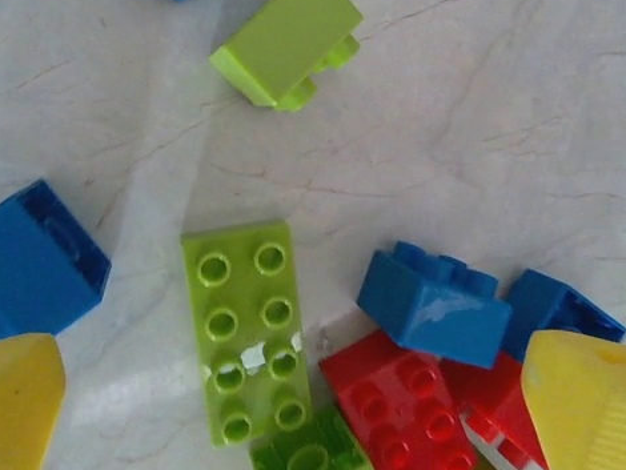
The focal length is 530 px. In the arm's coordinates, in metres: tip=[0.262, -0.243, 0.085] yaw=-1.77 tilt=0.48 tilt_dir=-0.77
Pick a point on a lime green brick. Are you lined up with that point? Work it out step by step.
Lime green brick: at (240, 270)
Spot straight below the gripper: (236, 276)
Offset right in the picture ≈ 0.001 m
Offset up in the picture ≈ 0.002 m
Picture right, in the arm's axes = (cos(yaw), sin(yaw)) = (cos(-1.77), sin(-1.77)) = (-0.198, -0.980)
Picture up, in the arm's axes = (-sin(yaw), cos(yaw)) = (0.980, -0.198)
Move = offset right * picture right + offset up * picture up = 0.001 * (-0.198, -0.980) + 0.002 * (0.980, -0.198) = (0.002, -0.001) m
Target = tip + move = (0.262, -0.243) + (0.002, -0.001) = (0.264, -0.244) m
Length of the move = sqrt(0.002^2 + (-0.001)^2) = 0.002 m
Lined up (within 0.02 m)? 0.002 < 0.02, so yes
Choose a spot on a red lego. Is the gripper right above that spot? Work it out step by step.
Red lego: at (394, 401)
Spot straight below the gripper: (236, 276)
Offset right in the picture ≈ 0.045 m
Offset up in the picture ≈ -0.039 m
Picture right, in the arm's axes = (cos(yaw), sin(yaw)) = (cos(-1.77), sin(-1.77)) = (-0.198, -0.980)
Picture up, in the arm's axes = (-sin(yaw), cos(yaw)) = (0.980, -0.198)
Move = offset right * picture right + offset up * picture up = 0.045 * (-0.198, -0.980) + (-0.039) * (0.980, -0.198) = (-0.047, -0.036) m
Target = tip + move = (0.262, -0.243) + (-0.047, -0.036) = (0.215, -0.279) m
Length of the move = sqrt((-0.047)^2 + (-0.036)^2) = 0.059 m
Lined up (within 0.02 m)? 0.059 >= 0.02, so no
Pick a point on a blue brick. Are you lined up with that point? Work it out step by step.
Blue brick: at (24, 254)
Spot straight below the gripper: (236, 276)
Offset right in the picture ≈ -0.051 m
Offset up in the picture ≈ 0.014 m
Picture right, in the arm's axes = (cos(yaw), sin(yaw)) = (cos(-1.77), sin(-1.77)) = (-0.198, -0.980)
Picture up, in the arm's axes = (-sin(yaw), cos(yaw)) = (0.980, -0.198)
Move = offset right * picture right + offset up * picture up = -0.051 * (-0.198, -0.980) + 0.014 * (0.980, -0.198) = (0.024, 0.047) m
Target = tip + move = (0.262, -0.243) + (0.024, 0.047) = (0.286, -0.196) m
Length of the move = sqrt(0.024^2 + 0.047^2) = 0.053 m
Lined up (within 0.02 m)? 0.053 >= 0.02, so no
